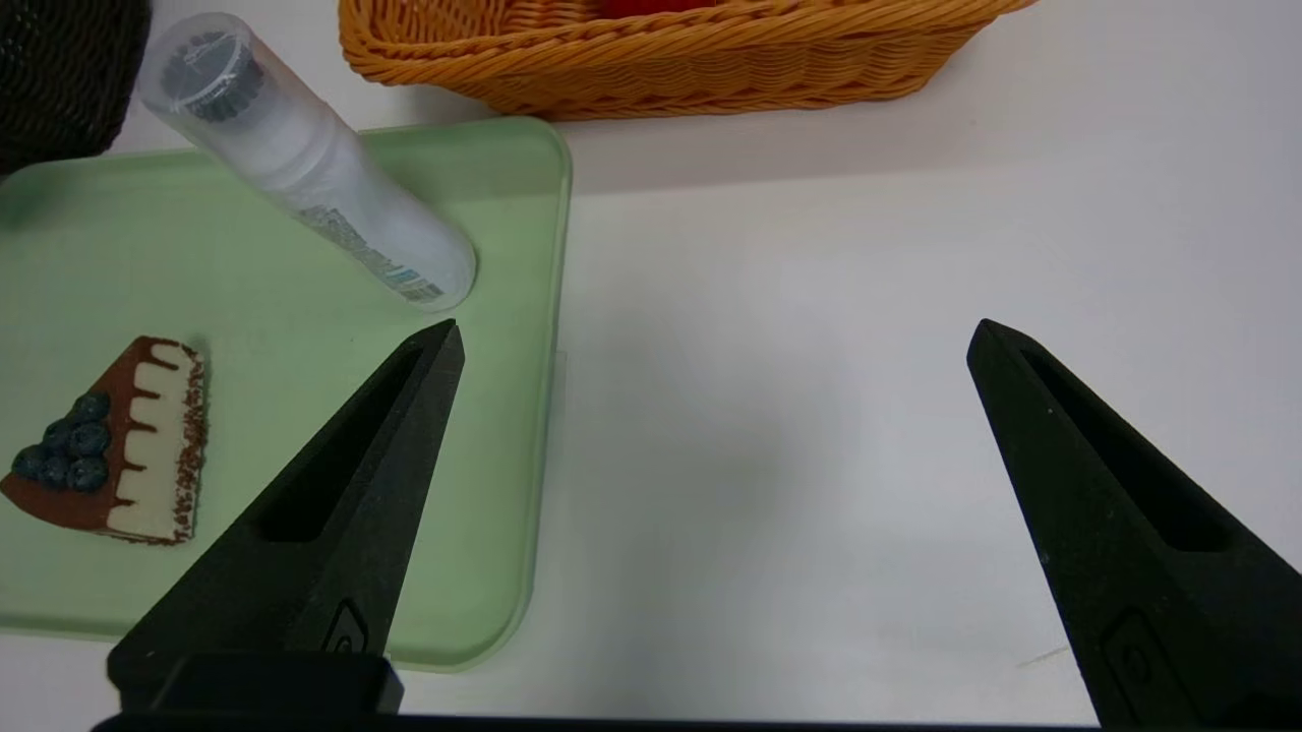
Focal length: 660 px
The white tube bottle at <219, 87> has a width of 4 centimetres.
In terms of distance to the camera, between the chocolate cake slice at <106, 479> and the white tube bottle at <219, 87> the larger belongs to the chocolate cake slice.
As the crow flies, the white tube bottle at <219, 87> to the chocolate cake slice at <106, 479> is 20 centimetres.
